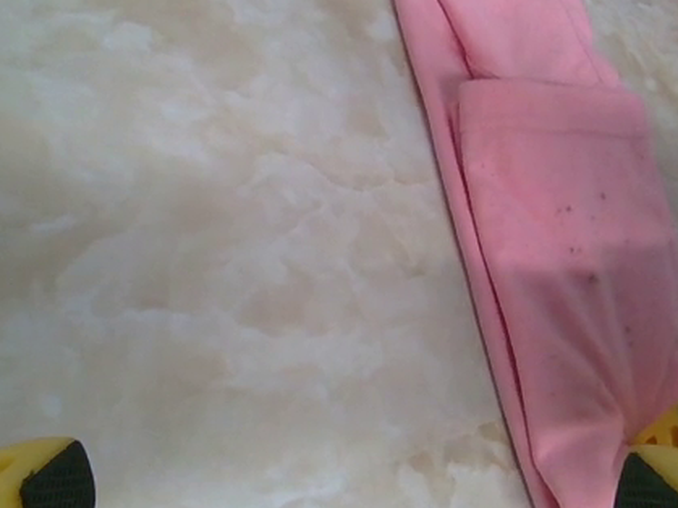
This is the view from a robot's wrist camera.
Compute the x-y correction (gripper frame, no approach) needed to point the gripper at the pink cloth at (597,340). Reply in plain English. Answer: It's 10.9 centimeters to the right and 9.2 centimeters down.
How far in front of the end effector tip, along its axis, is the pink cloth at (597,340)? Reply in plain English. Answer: Close to 16.7 centimeters.
